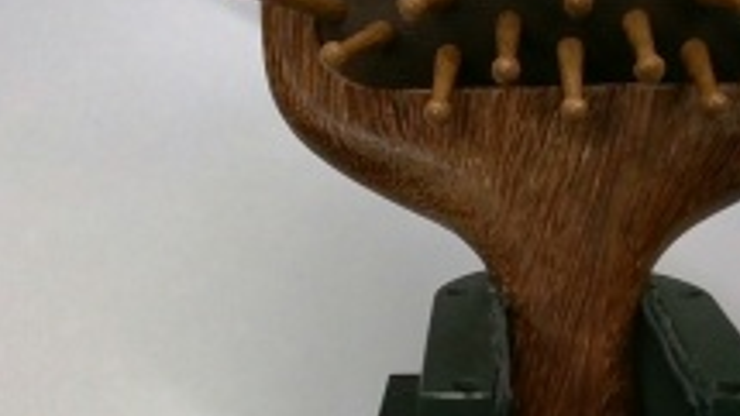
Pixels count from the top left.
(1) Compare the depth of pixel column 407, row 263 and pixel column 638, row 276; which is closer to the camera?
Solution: Going with pixel column 638, row 276.
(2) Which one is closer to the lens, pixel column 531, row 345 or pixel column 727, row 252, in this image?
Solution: Pixel column 531, row 345, by the look of it.
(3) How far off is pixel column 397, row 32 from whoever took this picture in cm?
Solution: Close to 8.8 centimetres.
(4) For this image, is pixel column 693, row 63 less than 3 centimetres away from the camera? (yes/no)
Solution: no
